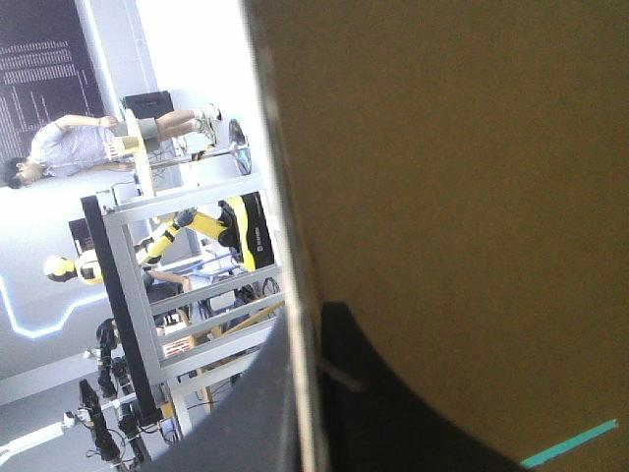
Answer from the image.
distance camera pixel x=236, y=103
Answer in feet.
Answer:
10.4 ft
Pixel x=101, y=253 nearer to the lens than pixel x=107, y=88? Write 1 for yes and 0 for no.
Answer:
1
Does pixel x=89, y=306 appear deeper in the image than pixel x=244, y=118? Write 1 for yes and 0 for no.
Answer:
1
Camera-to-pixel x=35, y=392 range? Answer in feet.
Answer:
13.4 ft
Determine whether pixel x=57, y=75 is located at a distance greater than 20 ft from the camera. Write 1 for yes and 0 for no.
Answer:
0
